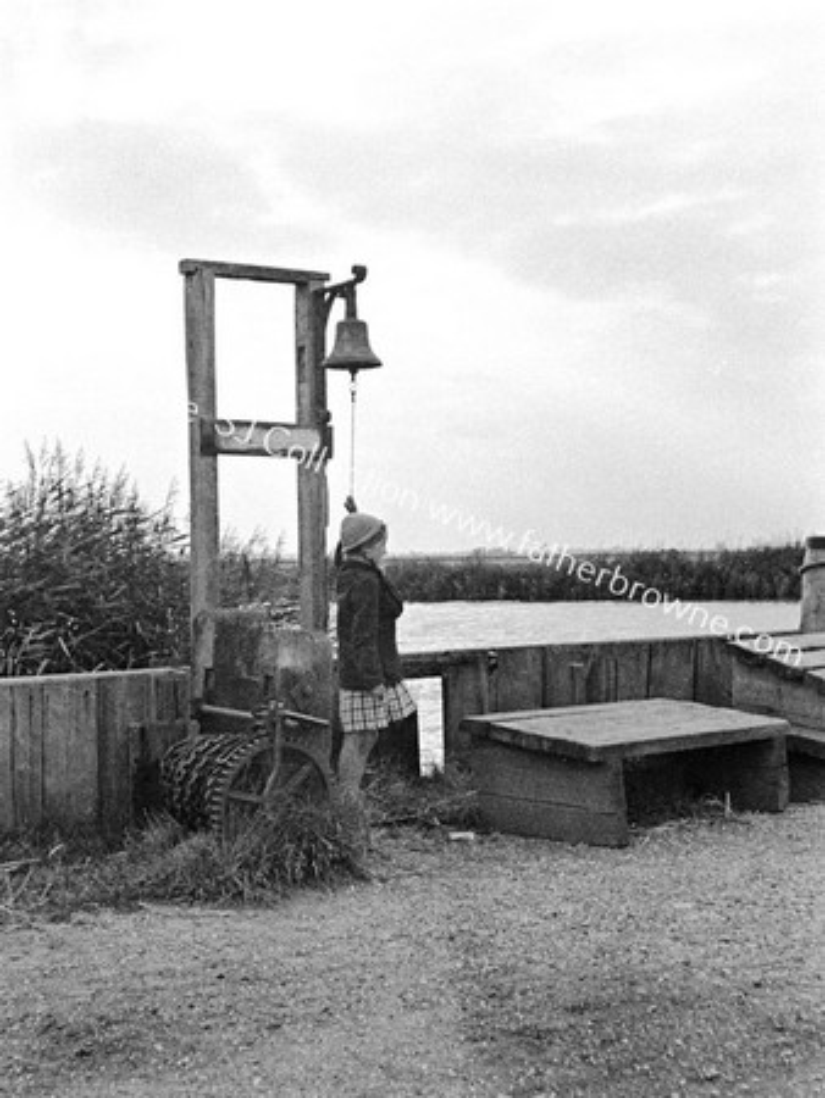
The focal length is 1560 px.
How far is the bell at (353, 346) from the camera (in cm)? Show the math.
Endpoints: (324, 362), (382, 362)
Actual span ≈ 27.7 cm
Apparent span = 382 - 324 = 58 px
Depth = focal length * actual span / apparent span = 1560 * 27.7 / 58 = 745.0 cm
